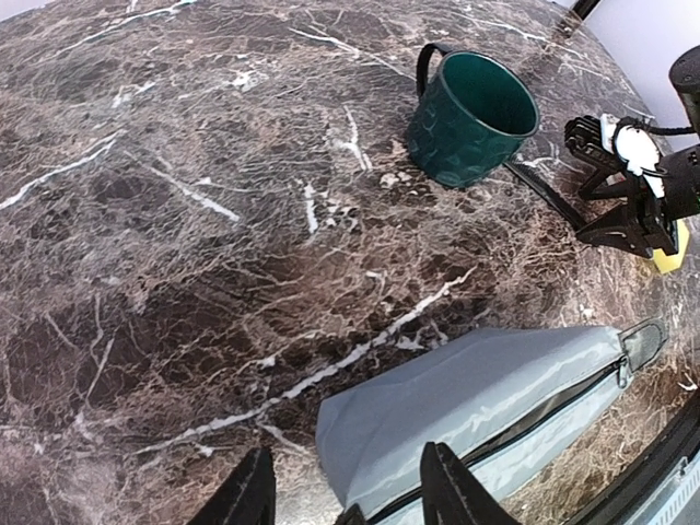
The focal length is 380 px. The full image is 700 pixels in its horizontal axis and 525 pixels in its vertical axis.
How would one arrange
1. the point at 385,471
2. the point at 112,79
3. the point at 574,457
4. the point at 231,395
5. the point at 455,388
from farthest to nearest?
the point at 112,79
the point at 574,457
the point at 231,395
the point at 455,388
the point at 385,471

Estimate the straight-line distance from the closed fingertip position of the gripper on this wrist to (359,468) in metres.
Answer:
0.052

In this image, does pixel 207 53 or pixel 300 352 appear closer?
pixel 300 352

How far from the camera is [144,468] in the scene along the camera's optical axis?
0.192 m

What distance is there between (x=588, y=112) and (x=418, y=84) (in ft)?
0.985

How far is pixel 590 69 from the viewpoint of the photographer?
0.471 meters

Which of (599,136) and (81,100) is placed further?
(81,100)

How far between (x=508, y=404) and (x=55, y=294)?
0.951 ft

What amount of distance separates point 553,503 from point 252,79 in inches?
17.89

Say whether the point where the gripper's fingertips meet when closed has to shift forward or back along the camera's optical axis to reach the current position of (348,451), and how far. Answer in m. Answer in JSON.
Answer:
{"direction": "forward", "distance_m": 0.064}

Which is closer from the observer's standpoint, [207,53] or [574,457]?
[574,457]

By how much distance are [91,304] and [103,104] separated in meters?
0.182

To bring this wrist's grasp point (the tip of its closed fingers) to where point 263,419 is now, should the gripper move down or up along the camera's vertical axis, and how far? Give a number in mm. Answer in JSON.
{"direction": "down", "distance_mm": 44}

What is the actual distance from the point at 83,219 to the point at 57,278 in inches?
1.91

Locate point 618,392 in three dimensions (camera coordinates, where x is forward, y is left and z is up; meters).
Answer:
(0.177, -0.170, -0.078)

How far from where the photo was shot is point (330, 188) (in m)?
0.283

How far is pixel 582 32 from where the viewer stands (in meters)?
0.529

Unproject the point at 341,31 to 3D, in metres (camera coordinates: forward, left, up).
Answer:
(0.353, -0.001, 0.252)

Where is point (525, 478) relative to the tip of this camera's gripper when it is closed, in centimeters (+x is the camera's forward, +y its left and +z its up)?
(6.5, -9.4, -5.8)

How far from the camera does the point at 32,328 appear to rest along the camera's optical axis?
0.657 ft

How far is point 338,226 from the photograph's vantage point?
274 mm

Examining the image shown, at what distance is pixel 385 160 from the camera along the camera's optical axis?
30.3 cm

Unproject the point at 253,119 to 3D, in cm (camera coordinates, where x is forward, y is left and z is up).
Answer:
(29.1, 7.3, 12.0)

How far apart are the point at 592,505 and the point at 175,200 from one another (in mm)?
440

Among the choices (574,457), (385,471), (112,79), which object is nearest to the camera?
(385,471)

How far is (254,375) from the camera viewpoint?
8.97 inches

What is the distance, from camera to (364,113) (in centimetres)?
31.7
